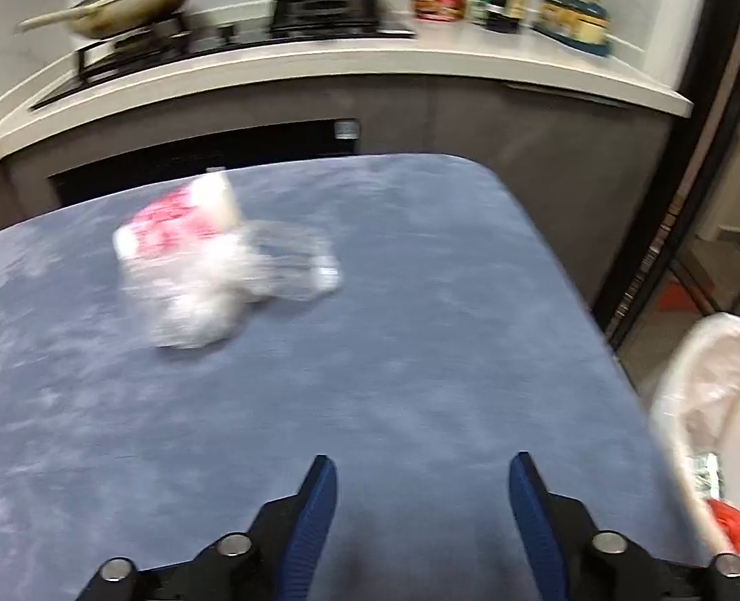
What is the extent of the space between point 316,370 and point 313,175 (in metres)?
0.230

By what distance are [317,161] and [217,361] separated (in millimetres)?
259

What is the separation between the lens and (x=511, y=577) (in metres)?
0.159

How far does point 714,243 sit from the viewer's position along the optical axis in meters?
1.663

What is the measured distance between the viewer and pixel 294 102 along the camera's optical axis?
620mm

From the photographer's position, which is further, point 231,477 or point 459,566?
point 231,477

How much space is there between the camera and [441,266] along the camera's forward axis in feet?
1.015

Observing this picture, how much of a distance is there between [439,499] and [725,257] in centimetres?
226.2

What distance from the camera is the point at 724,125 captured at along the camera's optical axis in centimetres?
55.4

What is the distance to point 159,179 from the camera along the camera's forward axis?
26.51 inches

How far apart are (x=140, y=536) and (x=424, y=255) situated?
26.5 cm

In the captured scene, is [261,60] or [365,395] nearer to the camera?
[365,395]

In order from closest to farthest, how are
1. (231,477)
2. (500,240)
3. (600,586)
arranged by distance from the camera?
(600,586) → (231,477) → (500,240)

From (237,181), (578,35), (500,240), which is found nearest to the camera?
(500,240)

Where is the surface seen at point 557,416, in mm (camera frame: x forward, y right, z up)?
(222, 108, -66)

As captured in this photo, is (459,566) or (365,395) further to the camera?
(365,395)

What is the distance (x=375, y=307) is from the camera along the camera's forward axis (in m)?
0.279

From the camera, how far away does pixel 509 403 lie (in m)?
0.228

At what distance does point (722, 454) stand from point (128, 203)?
27.59 inches

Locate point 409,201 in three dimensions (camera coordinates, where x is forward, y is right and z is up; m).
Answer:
(0.372, 0.033, 0.089)

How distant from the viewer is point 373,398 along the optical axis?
230 millimetres

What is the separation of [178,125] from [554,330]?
64.3 centimetres

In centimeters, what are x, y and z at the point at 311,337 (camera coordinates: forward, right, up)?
(26.1, -3.6, -2.2)
